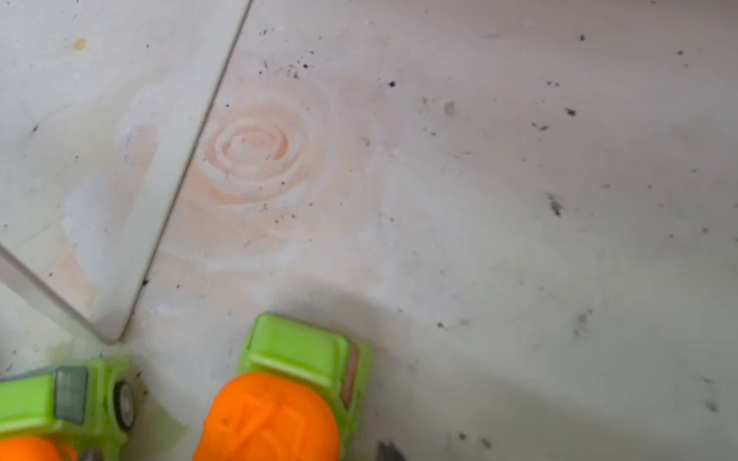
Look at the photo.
The distance from the camera to the surface at <21, 126> is 17.4 cm.
From the lens, the surface at <568, 203> is about 16.6 cm away.
Checking the surface at <354, 90> against the surface at <369, 328>, the farther from the camera turns out to be the surface at <354, 90>.
Measured from the camera, the surface at <521, 217> is 16.3 cm away.
Measured from the camera, the farther of the surface at <723, 110> and the surface at <409, 311> is the surface at <723, 110>.
